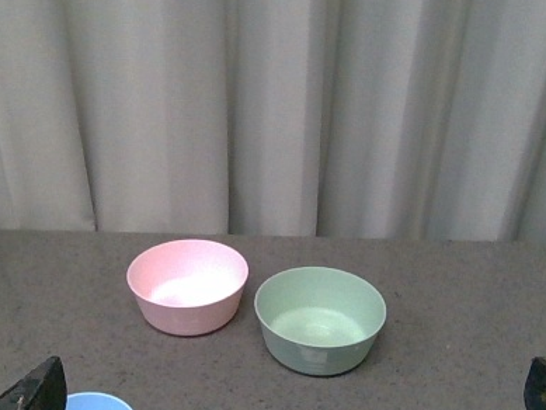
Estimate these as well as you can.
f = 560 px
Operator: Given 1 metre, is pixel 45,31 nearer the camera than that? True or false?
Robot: true
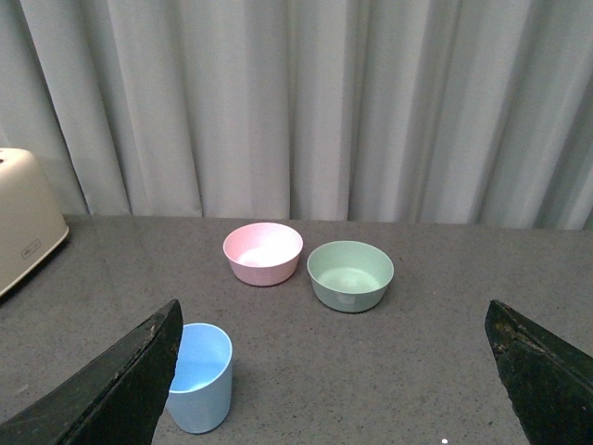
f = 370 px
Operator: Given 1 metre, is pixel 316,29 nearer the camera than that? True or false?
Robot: true
